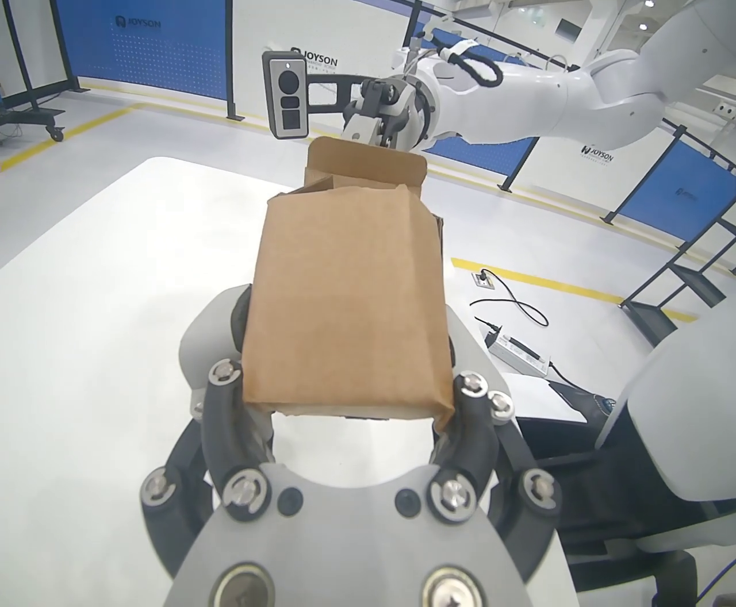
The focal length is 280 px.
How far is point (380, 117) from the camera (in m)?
0.20
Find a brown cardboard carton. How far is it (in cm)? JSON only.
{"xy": [346, 331], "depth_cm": 8.8}
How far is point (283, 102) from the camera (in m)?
0.24
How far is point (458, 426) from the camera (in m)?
0.08
